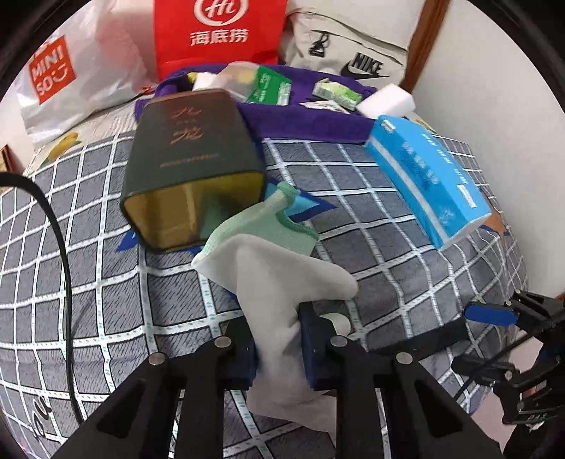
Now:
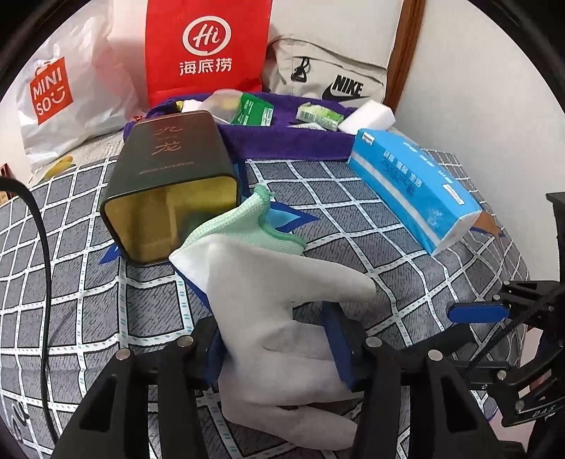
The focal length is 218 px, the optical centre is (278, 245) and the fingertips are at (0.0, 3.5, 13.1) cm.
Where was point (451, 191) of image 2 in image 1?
[465, 193]
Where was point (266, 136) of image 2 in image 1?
[284, 117]
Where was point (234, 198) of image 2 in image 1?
[258, 192]
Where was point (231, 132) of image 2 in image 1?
[249, 111]
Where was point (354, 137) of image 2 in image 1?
[373, 121]
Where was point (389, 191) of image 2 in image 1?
[404, 182]
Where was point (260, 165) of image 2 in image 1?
[277, 145]
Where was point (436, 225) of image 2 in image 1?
[447, 224]
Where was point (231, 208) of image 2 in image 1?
[254, 202]
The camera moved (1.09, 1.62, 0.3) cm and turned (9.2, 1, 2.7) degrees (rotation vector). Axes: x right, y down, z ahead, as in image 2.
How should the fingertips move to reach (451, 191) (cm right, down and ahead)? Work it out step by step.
Match in image 1: (465, 193)
Lens distortion: too large to triangulate
Depth by eye ≈ 15.2 cm
Right of the camera ≈ 16.3 cm
Down from the camera ≈ -5.1 cm
Offset = (right, down, depth) - fingertips = (16.3, -5.1, 15.2) - (0.0, 3.5, 13.1) = (16.3, -8.6, 2.1) cm
Between the fingers? no
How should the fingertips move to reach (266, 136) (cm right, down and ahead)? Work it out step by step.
Match in image 1: (284, 117)
Lens distortion: too large to triangulate
Depth by eye ≈ 20.8 cm
Right of the camera ≈ -1.4 cm
Down from the camera ≈ -11.4 cm
Offset = (right, down, depth) - fingertips = (-1.4, -11.4, 20.8) - (0.0, 3.5, 13.1) = (-1.4, -14.9, 7.7) cm
Between the fingers? no
